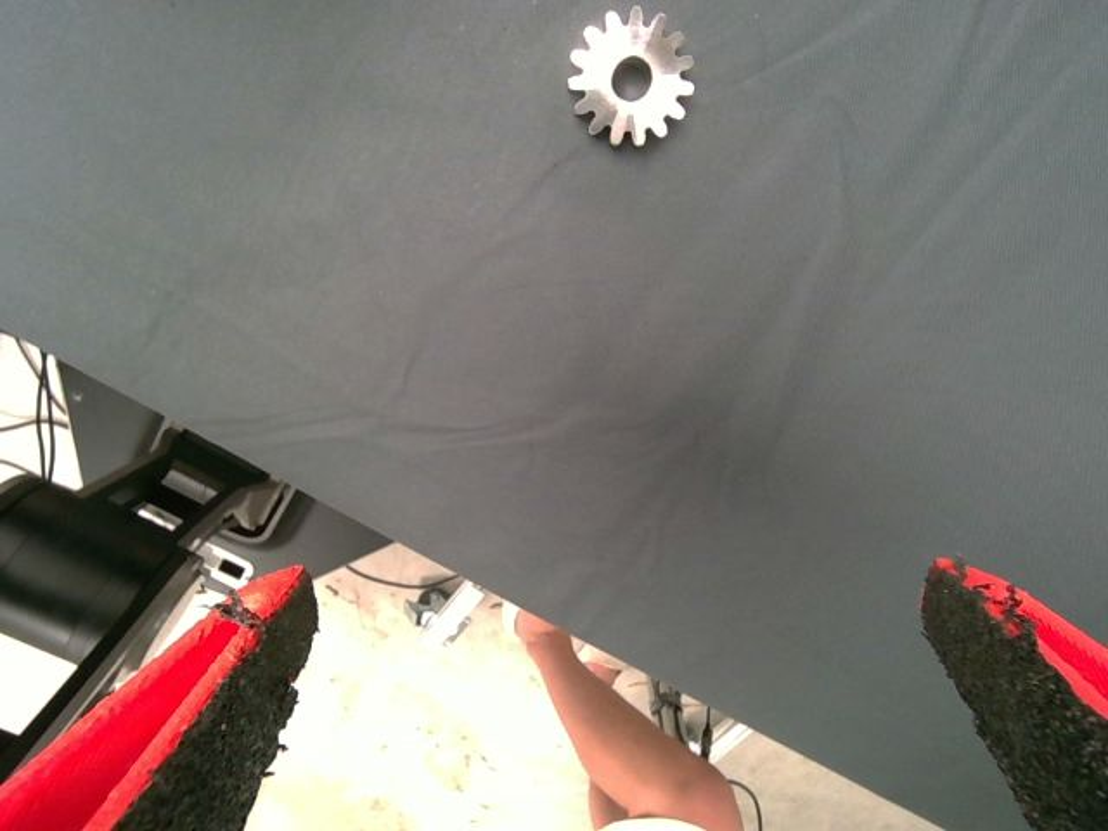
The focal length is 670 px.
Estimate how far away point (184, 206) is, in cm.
29.6
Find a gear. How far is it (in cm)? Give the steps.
Pixel: (632, 42)
Opposite edges: (572, 76), (681, 76)
Span in the image = 681 − 572 = 109 px
True span ≈ 4.3 cm
Depth = focal length × true span ÷ span in the image = 670 × 4.3 ÷ 109 = 26.4 cm
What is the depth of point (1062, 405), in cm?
34.0
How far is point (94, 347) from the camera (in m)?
0.32
